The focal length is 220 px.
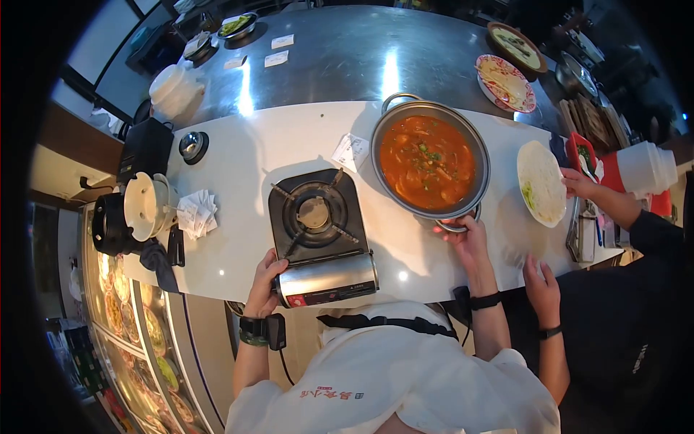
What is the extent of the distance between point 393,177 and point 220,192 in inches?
15.72

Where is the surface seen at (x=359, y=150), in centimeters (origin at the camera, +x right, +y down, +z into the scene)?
(-0.8, -15.4, 46.2)

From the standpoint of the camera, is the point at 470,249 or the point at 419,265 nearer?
the point at 470,249

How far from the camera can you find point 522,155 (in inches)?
14.97

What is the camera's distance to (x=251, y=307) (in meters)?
0.351

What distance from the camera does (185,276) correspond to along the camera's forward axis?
0.421 metres

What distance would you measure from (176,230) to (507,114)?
100.4 cm

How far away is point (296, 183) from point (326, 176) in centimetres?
5.8

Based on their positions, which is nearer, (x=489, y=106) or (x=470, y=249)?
(x=470, y=249)

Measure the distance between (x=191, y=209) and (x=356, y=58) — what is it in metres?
0.597

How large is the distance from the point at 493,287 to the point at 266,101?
69.6cm

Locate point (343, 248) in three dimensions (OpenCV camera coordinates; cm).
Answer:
(-3.5, 4.8, 39.3)

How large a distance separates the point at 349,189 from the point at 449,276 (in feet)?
0.916

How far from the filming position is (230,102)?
503mm

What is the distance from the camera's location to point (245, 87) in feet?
1.666

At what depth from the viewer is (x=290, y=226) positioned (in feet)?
1.298

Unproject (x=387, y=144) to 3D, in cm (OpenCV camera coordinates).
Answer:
(4.9, -15.9, 44.0)

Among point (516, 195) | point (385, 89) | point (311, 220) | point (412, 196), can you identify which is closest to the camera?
point (311, 220)

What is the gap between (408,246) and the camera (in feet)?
1.476

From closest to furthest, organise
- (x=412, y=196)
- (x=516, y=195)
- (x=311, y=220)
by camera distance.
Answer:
(x=311, y=220)
(x=412, y=196)
(x=516, y=195)

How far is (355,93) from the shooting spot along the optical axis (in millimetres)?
516

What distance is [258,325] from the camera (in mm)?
344
